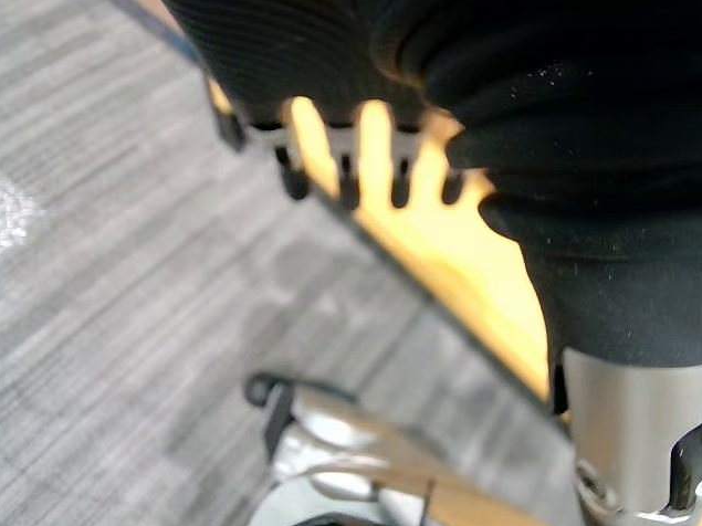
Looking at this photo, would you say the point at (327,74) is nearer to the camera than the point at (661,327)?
No
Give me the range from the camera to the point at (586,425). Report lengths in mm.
65 millimetres
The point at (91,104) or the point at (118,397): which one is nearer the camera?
The point at (118,397)
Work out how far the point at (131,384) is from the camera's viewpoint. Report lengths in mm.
483 millimetres
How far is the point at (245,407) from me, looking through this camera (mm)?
501 millimetres
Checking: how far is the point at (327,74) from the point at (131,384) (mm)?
555 millimetres
